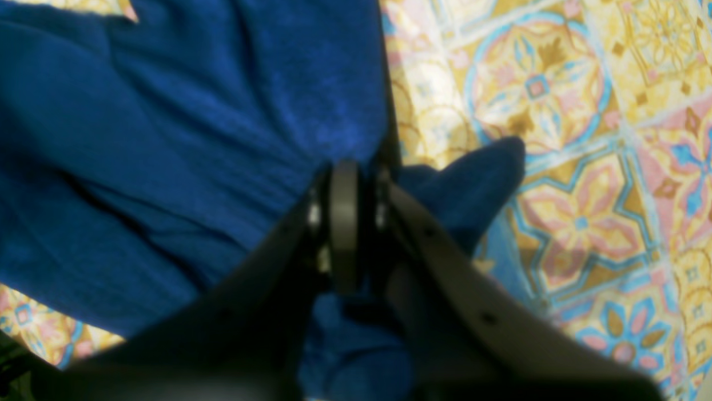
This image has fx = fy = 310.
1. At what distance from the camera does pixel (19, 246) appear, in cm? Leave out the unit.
16.9
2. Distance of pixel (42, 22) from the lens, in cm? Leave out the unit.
17.0
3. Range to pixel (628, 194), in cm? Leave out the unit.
19.5
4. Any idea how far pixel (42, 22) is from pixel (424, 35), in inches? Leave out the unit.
8.5
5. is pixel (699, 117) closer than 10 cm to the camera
No.
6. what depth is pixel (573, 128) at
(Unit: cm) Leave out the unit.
19.3
